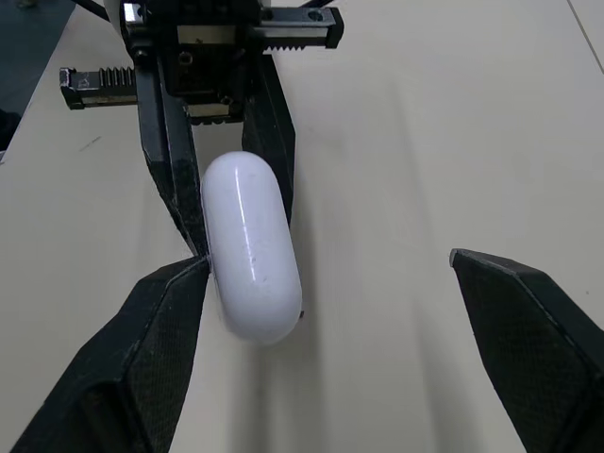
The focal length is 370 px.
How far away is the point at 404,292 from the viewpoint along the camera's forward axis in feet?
0.605

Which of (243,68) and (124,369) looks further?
(243,68)

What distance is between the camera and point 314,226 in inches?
7.80

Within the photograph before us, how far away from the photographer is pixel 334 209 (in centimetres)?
20.4

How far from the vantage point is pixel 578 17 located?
1.020 ft

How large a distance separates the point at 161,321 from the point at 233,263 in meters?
0.028

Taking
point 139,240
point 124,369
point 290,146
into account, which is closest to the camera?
point 124,369

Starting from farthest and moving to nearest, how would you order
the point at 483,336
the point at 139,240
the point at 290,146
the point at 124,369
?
the point at 139,240, the point at 290,146, the point at 483,336, the point at 124,369

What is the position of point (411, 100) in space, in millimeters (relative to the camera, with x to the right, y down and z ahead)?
(73, -86, 247)

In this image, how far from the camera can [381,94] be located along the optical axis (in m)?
0.246

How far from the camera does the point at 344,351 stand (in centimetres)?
17.0

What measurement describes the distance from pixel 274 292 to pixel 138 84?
90mm

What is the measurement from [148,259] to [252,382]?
8.0 cm

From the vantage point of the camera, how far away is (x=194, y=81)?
143 mm

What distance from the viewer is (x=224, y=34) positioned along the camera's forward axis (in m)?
0.132

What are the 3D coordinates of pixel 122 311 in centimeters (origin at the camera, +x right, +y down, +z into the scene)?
(-3.4, 1.6, 6.8)

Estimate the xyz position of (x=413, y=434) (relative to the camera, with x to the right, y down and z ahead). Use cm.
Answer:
(4.7, 8.8, 15.5)

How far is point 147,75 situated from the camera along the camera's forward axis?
129 millimetres

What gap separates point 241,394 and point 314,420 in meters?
0.033

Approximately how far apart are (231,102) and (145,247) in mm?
87

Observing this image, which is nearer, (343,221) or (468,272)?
(468,272)

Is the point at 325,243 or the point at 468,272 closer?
the point at 468,272
